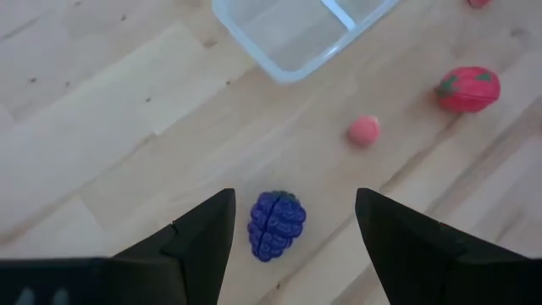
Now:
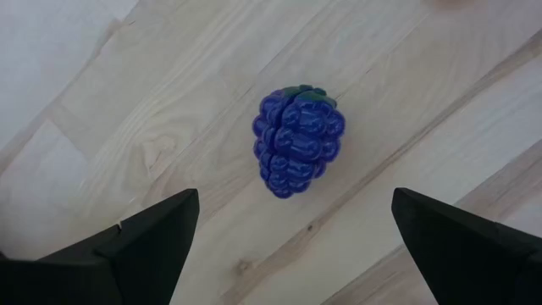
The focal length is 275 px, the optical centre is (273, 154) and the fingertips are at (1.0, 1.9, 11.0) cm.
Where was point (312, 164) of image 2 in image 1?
[286, 239]
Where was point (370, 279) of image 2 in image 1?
out of view
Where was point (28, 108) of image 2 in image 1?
[60, 187]
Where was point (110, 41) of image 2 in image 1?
[146, 146]
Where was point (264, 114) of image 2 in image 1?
[261, 207]
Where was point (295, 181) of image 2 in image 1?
[275, 250]
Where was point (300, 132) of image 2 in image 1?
[282, 218]
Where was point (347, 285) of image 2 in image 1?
out of view
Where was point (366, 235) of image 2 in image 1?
[315, 291]
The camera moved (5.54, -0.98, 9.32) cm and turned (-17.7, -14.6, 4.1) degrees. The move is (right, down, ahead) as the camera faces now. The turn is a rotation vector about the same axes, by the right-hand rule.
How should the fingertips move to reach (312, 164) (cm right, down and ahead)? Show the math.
Same point in image 1: (286, 239)
Lens distortion: small
Without the rotation = (286, 239) rotated by (17.7, 14.6, -4.1) degrees = (360, 149)
Shift in x = 360 - 312 = 48 px
Pixels from centre = 360 - 273 = 87 px
Depth = (focal length · move right - pixels from centre · move ahead) / shift = (275 · 5.54 - 87 · 9.32) / 48 = (1523.5 - 810.84) / 48 = 712.66 / 48 = 14.8 cm
Right of the camera = (x - centre x) · depth / focal length = (312 - 273) · 14.8 / 275 = 2.1 cm
Down from the camera = (y - centre y) · depth / focal length = (164 - 154) · 14.8 / 275 = 0.5 cm
From the fingertips = (right, down, depth) - fingertips = (2.1, 0.5, 14.8) - (1.0, 1.9, 11.0) = (1.1, -1.4, 3.8) cm
Between the fingers? no
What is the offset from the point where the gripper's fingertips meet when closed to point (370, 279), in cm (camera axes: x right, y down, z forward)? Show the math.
Same point in image 1: out of view, so can't triangulate
Depth by eye ≈ 17.9 cm
Right of the camera = (x - centre x) · depth / focal length = (370 - 273) · 17.9 / 275 = 6.3 cm
Down from the camera = (y - centre y) · depth / focal length = (279 - 154) · 17.9 / 275 = 8.1 cm
From the fingertips = (right, down, depth) - fingertips = (6.3, 8.1, 17.9) - (1.0, 1.9, 11.0) = (5.3, 6.2, 6.9) cm
Between the fingers? no
